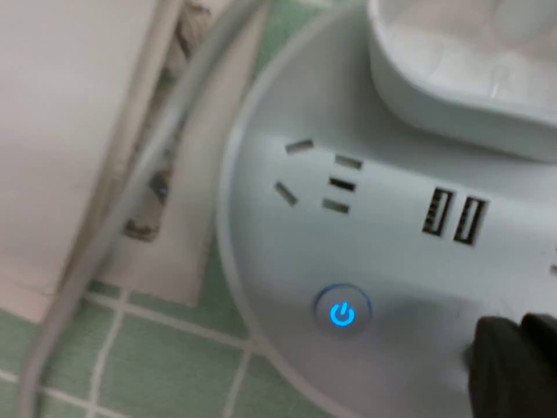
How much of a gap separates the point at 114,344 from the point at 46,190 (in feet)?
0.21

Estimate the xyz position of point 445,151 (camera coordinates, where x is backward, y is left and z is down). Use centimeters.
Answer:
(-13.8, -4.5, -1.5)

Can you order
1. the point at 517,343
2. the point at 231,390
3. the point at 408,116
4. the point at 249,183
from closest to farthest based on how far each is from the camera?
1. the point at 517,343
2. the point at 408,116
3. the point at 249,183
4. the point at 231,390

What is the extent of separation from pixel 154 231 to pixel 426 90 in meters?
0.12

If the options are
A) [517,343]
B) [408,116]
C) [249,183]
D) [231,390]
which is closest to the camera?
[517,343]

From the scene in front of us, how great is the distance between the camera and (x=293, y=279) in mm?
147

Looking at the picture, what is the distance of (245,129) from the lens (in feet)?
0.49

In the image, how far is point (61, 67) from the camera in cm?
15.0

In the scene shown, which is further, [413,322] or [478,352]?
[413,322]

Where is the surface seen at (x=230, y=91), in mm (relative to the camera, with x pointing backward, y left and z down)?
(-172, 15, -38)

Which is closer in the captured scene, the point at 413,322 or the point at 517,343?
the point at 517,343

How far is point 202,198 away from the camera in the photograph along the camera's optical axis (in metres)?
0.18

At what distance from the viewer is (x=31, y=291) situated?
0.15 metres

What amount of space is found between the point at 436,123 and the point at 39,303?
126 millimetres

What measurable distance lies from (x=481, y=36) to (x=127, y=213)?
4.29 inches

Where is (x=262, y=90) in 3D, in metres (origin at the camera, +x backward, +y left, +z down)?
(-0.147, 0.004, -0.033)

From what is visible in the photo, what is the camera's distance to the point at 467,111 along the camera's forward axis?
91 millimetres

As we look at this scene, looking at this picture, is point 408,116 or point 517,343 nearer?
point 517,343

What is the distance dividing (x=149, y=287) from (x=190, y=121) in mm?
57

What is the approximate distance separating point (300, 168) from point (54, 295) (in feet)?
0.25

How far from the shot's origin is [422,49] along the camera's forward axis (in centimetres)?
14.3

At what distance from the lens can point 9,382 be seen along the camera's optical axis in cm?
19.7

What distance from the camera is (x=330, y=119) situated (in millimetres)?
143
